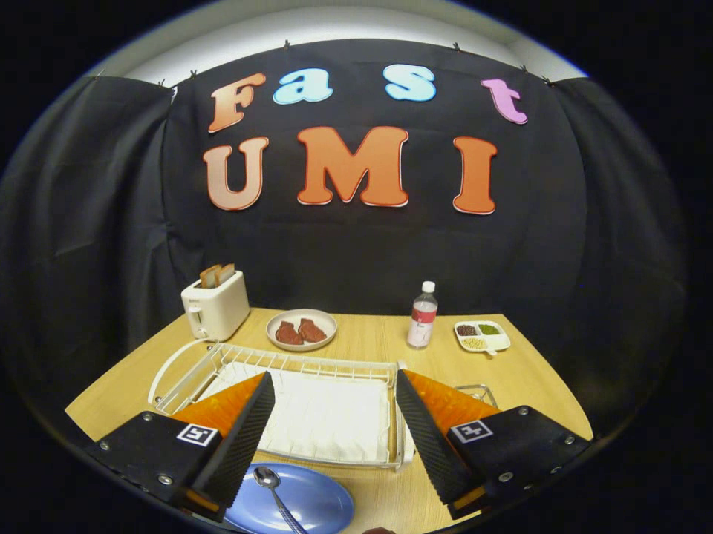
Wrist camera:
Need depth of the plastic bottle at (x=423, y=316) from the camera. 517 mm.
The white toaster at (x=214, y=305) is how far from the spot at pixel (x=335, y=203)? 484 mm.
Estimate depth: the wooden table at (x=370, y=341). 591 mm.
Tell me which of the white toaster at (x=214, y=305) and the spot at pixel (x=335, y=203) sits nearer to the lens. The white toaster at (x=214, y=305).
So how far is the plastic bottle at (x=423, y=316) from the wooden table at (x=370, y=341)? 163 mm.
Let me know the depth of the spot at pixel (x=459, y=400). 95 mm.
